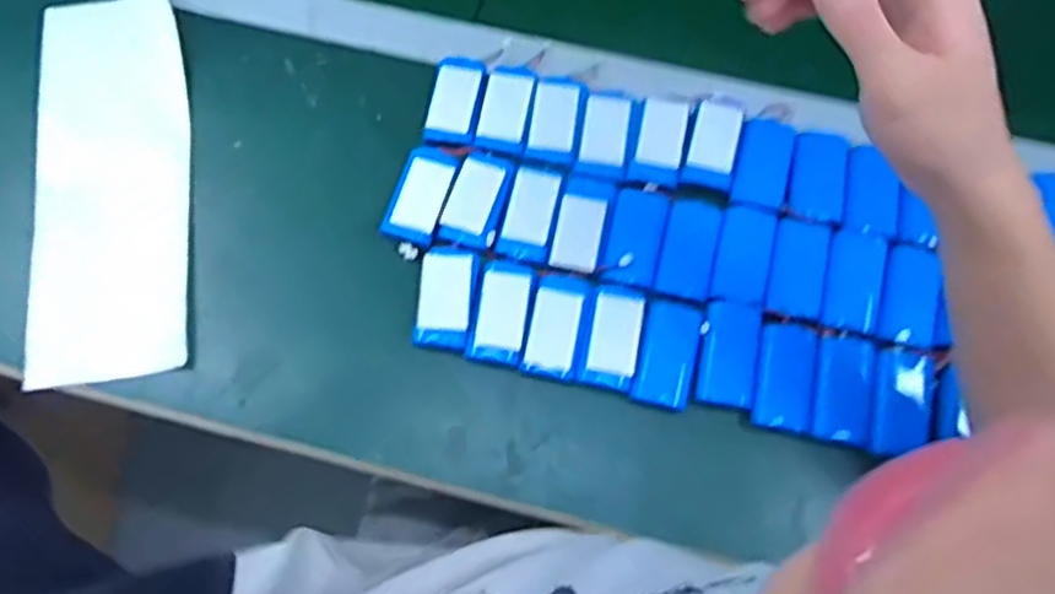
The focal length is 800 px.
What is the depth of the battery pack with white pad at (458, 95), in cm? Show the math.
Opposite edges: (465, 58), (445, 143)
True size ≈ 6.3 cm
Size in pixels = sqrt((465 - 445)^2 + (143 - 58)^2) = 87 px
Distance = focal length * true size / size in pixels = 800 * 6.3 / 87 = 57.9 cm
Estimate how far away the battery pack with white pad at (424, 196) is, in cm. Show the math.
Opposite edges: (436, 148), (402, 241)
True size ≈ 6.9 cm
Size in pixels = sqrt((436 - 402)^2 + (241 - 148)^2) = 99 px
Distance = focal length * true size / size in pixels = 800 * 6.9 / 99 = 55.8 cm
